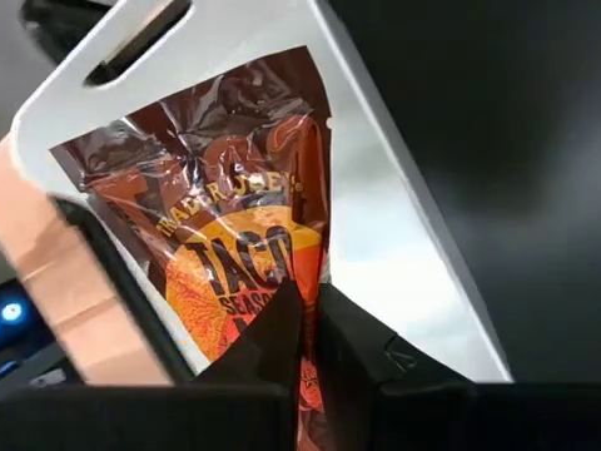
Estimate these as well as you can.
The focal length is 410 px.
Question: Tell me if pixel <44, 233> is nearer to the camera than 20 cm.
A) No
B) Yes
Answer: A

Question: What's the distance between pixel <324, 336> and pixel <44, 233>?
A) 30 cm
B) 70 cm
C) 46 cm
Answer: A

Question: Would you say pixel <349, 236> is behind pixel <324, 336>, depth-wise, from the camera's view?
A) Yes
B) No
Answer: A

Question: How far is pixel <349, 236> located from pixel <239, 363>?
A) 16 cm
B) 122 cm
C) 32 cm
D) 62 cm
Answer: A

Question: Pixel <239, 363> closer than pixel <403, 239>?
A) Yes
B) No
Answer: A

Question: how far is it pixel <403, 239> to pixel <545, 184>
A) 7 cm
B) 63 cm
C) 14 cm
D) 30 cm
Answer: A

